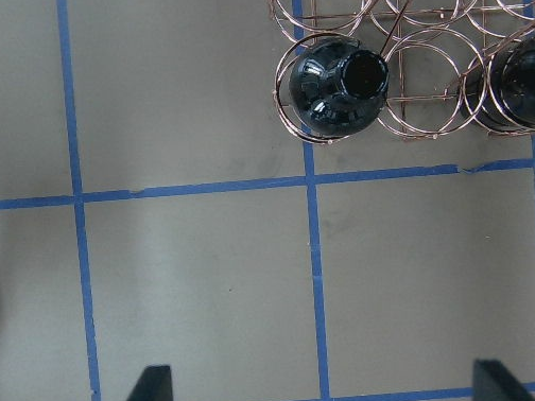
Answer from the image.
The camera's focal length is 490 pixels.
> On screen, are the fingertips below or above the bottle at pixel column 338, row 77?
Below.
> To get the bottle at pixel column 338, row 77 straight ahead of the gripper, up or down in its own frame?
up
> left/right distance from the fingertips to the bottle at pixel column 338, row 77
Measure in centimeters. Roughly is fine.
2 to the right
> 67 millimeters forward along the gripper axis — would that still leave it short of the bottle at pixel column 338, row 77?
Yes.
